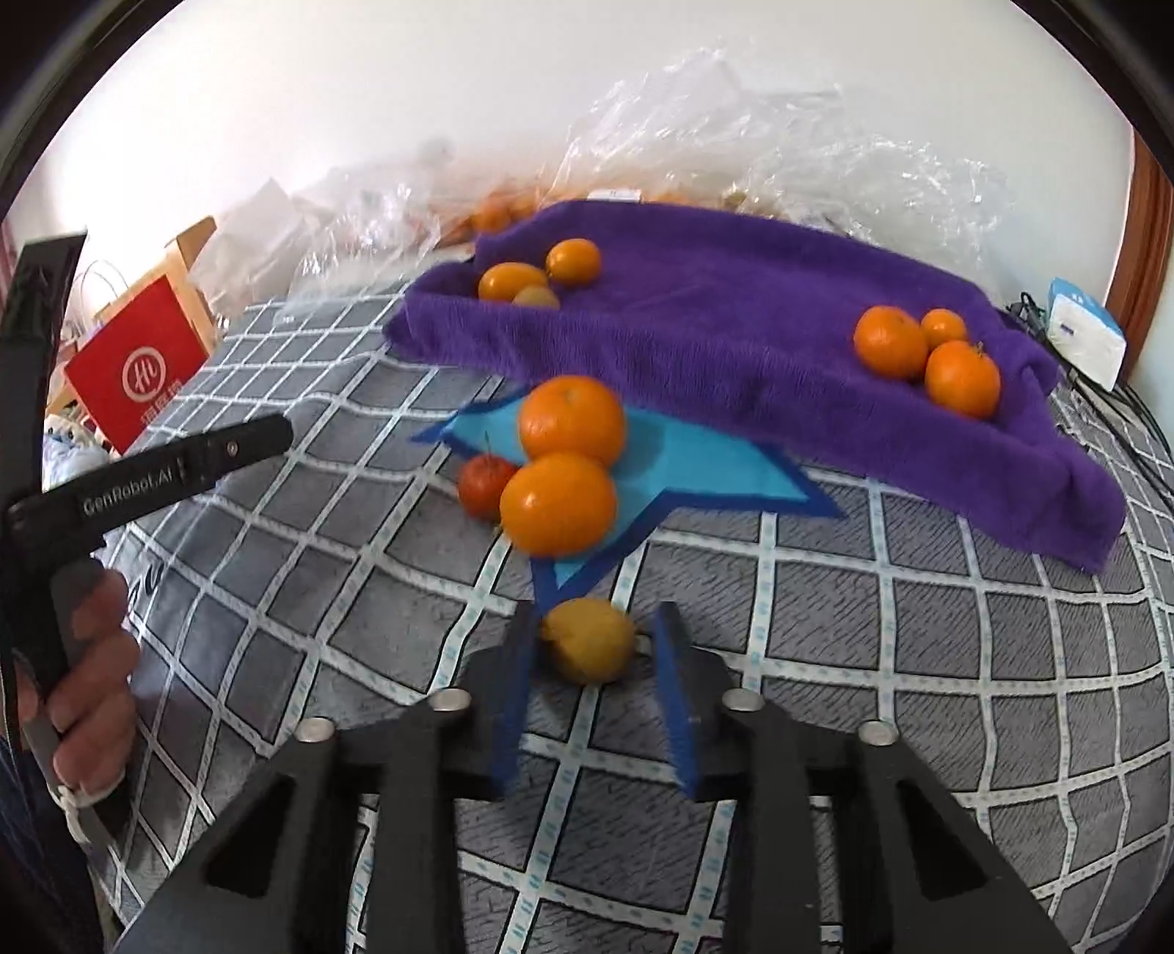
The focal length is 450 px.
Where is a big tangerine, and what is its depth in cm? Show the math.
Pixel: (572, 412)
Edge pixels: (518, 413), (625, 424)
Size in the image = sqrt((625 - 518)^2 + (424 - 413)^2) = 108 px
Real size ≈ 3.7 cm
Distance = focal length * real size / size in the image = 450 * 3.7 / 108 = 15.4 cm
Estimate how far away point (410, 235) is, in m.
0.311
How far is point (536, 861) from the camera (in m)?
0.083
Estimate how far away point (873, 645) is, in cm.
11.2
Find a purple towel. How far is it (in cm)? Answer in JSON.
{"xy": [719, 319], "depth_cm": 22.4}
